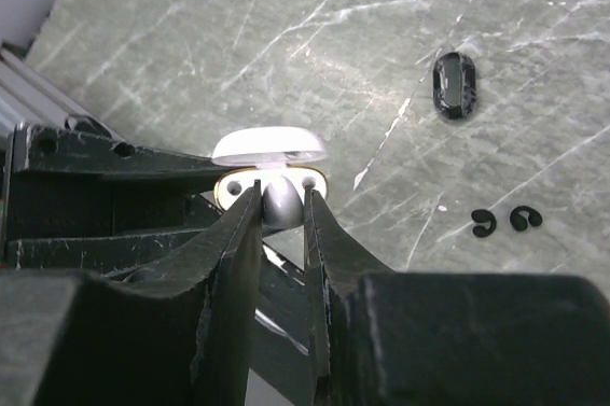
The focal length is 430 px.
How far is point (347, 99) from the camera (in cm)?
46.0
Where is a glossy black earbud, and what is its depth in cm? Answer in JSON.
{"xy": [518, 222], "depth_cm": 38.9}
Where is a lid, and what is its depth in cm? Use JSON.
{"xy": [272, 147], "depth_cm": 19.2}
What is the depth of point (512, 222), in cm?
39.4
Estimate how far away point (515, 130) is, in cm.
40.7
